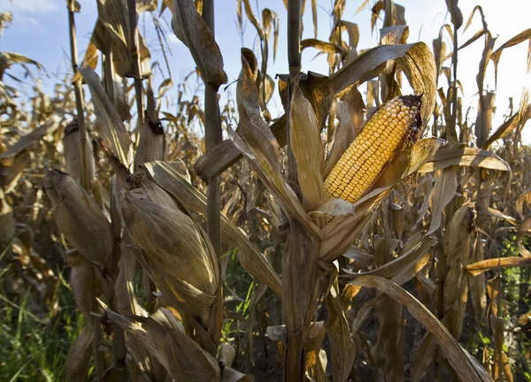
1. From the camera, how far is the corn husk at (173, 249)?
0.666 metres
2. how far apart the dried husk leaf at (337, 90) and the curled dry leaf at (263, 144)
0.154 metres
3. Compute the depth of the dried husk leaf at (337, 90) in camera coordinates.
0.727 metres
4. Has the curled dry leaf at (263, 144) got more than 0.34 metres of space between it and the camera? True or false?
true
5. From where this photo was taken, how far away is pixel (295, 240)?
0.679 metres
